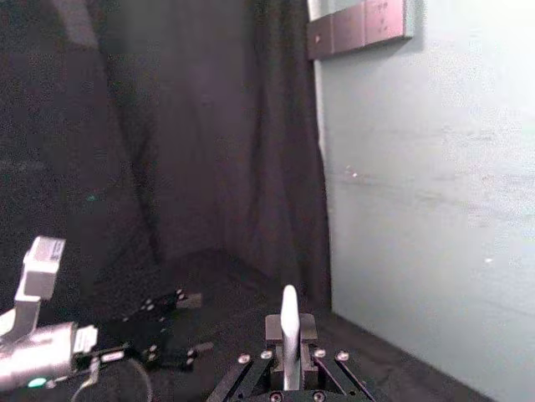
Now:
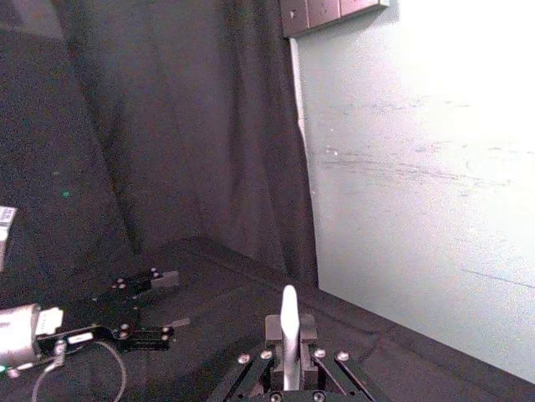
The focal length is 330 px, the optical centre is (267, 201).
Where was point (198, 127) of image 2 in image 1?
[221, 144]
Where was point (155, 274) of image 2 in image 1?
[181, 296]
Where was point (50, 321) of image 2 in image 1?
[86, 339]
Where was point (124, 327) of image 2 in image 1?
[152, 348]
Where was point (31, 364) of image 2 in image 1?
[66, 377]
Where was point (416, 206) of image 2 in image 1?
[433, 232]
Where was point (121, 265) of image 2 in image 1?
[144, 275]
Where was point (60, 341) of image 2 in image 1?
[95, 359]
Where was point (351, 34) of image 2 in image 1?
[375, 61]
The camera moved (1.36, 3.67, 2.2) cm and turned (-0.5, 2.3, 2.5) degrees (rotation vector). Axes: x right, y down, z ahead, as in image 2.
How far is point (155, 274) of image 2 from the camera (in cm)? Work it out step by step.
Same point in image 1: (181, 296)
Lens distortion: small
Corrected for the turn = (181, 296) rotated by (0.5, -2.3, -2.5) degrees = (171, 298)
Disparity in y = 298 - 274 = 24 px
Pixels from centre = 298 - 201 = 97 px
Depth = (focal length * move down - pixels from centre * move ahead) / disparity = (330 * 3.67 - 97 * 2.2) / 24 = (1211.1 - 213.4) / 24 = 997.7 / 24 = 41.6 cm
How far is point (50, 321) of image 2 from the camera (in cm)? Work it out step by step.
Same point in image 1: (86, 339)
Lens distortion: small
Corrected for the turn = (86, 339) rotated by (0.5, -2.3, -2.5) degrees = (75, 347)
Disparity in y = 347 - 321 = 26 px
Pixels from centre = 347 - 201 = 146 px
Depth = (focal length * move down - pixels from centre * move ahead) / disparity = (330 * 3.67 - 146 * 2.2) / 26 = (1211.1 - 321.2) / 26 = 889.9 / 26 = 34.2 cm
